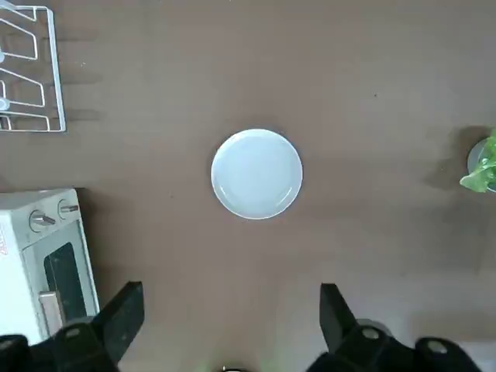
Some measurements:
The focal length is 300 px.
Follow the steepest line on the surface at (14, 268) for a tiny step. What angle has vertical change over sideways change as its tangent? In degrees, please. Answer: 2
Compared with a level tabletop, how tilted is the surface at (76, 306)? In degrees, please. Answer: 85
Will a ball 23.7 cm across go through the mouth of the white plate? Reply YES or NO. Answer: NO.
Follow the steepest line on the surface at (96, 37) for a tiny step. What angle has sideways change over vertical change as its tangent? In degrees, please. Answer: 90
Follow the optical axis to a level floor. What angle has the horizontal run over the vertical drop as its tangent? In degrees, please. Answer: 10
